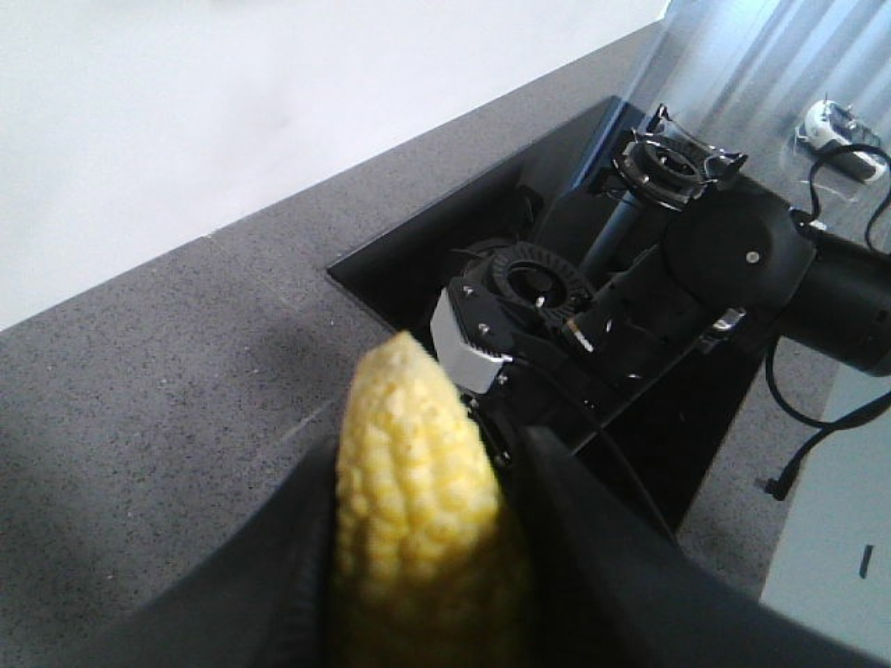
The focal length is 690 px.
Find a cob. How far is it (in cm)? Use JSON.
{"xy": [432, 581], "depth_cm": 8.6}
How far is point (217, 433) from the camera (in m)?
0.534
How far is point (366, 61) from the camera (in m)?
0.711
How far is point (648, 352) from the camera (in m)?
0.352
